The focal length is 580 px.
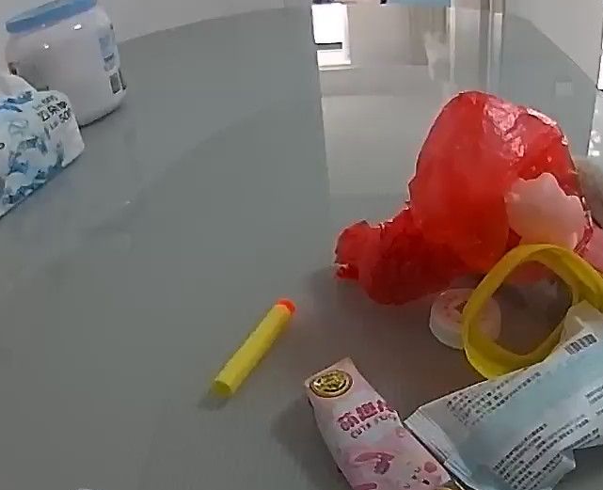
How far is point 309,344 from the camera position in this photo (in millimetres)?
317

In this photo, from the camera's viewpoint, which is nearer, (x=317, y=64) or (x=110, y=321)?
(x=110, y=321)

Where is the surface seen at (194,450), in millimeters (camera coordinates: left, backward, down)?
(54, -265, 98)

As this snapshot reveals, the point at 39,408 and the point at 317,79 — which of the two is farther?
the point at 317,79

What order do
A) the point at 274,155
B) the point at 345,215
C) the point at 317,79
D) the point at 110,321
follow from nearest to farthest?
the point at 110,321
the point at 345,215
the point at 274,155
the point at 317,79

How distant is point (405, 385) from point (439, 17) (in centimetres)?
88.0

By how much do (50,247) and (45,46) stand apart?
31.1 centimetres

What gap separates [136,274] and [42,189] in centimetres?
22.9

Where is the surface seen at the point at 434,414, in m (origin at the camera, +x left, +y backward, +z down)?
(-0.059, -0.246, 0.075)

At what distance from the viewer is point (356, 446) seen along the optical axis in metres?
0.232

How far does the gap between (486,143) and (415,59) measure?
0.548 m

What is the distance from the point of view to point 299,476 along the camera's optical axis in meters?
0.245

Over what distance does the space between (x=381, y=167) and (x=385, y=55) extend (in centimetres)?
35.7

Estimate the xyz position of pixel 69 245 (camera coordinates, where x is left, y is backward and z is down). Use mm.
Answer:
(189, -445, -5)

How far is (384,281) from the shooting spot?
12.38 inches

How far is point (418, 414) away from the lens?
0.250m

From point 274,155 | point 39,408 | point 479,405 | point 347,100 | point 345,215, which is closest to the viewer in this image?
point 479,405

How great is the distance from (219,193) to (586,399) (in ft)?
1.124

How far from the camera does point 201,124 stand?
62.1 cm

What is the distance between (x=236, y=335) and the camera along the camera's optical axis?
1.085 feet

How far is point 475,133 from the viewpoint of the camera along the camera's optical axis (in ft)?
0.830

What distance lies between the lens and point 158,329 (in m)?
0.343

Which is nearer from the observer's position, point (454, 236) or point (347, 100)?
point (454, 236)
